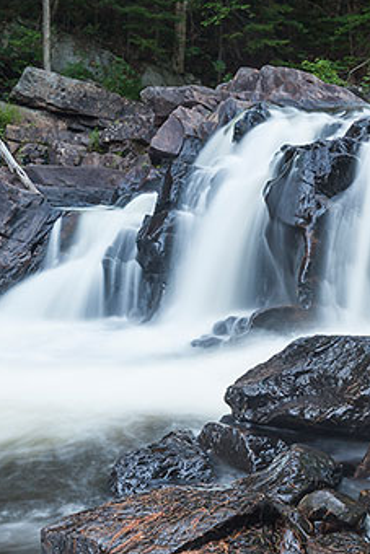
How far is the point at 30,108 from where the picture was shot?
16482 mm

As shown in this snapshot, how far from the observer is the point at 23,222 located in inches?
464

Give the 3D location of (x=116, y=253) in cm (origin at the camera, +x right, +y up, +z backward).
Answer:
(-122, 40, -1148)

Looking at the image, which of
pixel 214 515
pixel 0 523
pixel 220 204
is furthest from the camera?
pixel 220 204

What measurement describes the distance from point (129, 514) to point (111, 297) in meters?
7.36

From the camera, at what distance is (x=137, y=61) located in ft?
69.0

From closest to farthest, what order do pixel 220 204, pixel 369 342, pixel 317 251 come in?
1. pixel 369 342
2. pixel 317 251
3. pixel 220 204

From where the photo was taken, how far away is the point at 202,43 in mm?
21933

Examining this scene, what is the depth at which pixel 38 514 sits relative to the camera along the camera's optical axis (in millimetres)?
4681

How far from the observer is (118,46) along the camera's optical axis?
21287 mm

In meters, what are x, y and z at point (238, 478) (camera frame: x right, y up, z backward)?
(0.44, -1.62, -4.92)

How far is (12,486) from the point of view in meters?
5.18

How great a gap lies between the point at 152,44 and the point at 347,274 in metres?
13.6

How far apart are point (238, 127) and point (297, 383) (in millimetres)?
7772

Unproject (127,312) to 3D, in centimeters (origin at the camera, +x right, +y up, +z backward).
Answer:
(-97, -62, -1088)

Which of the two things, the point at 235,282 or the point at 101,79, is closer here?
the point at 235,282

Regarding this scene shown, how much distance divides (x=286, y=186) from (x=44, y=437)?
17.7 ft

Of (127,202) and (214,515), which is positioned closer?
(214,515)

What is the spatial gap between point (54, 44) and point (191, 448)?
17.5 metres

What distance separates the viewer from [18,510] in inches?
187

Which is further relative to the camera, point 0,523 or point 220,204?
point 220,204

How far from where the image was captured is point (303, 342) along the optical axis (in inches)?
251

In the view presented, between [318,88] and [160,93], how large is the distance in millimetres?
3914
